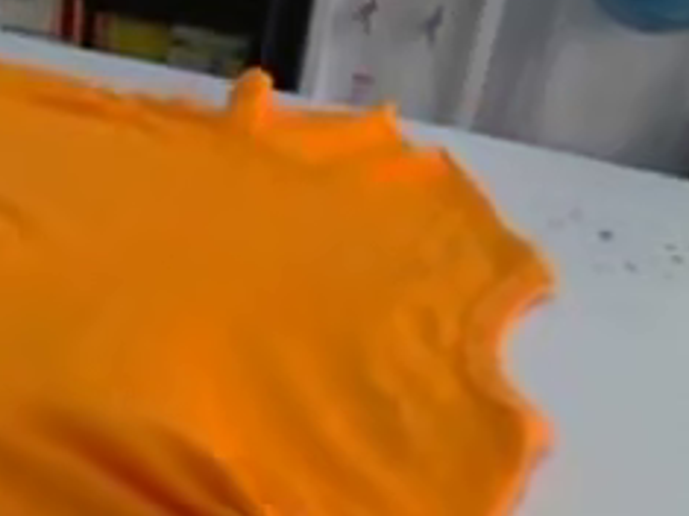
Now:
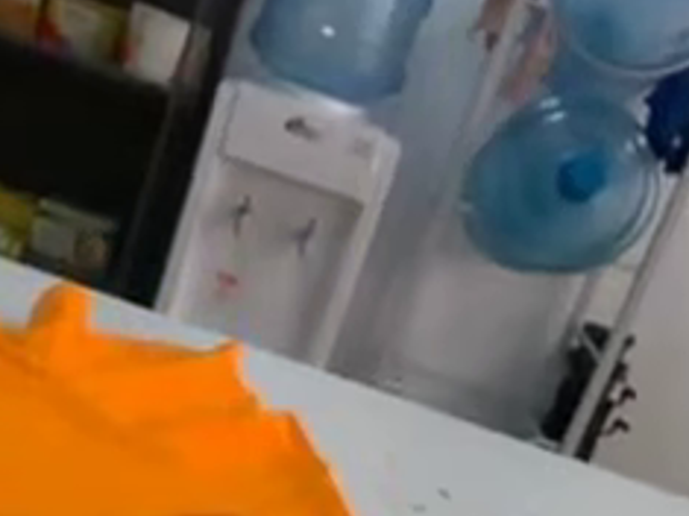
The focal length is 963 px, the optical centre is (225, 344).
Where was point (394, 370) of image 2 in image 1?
[535, 139]
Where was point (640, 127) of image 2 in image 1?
out of view
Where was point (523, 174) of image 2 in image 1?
out of view
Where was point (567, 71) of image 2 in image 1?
out of view
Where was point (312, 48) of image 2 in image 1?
out of view
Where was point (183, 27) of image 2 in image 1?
out of view
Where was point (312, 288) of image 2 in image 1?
[445, 77]
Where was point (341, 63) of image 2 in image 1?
out of view
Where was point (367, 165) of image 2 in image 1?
out of view
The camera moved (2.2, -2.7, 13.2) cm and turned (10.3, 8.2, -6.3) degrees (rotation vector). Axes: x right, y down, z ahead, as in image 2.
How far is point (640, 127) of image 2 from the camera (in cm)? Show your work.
Match in image 1: out of view, so can't triangulate
Estimated depth ≈ 149.0 cm
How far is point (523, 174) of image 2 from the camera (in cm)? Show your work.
Match in image 1: out of view, so can't triangulate
Estimated depth ≈ 143.0 cm
